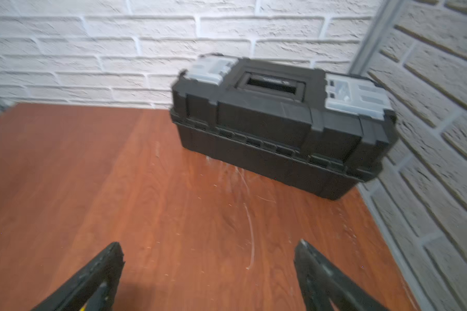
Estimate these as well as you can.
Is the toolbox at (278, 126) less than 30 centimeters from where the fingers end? Yes.
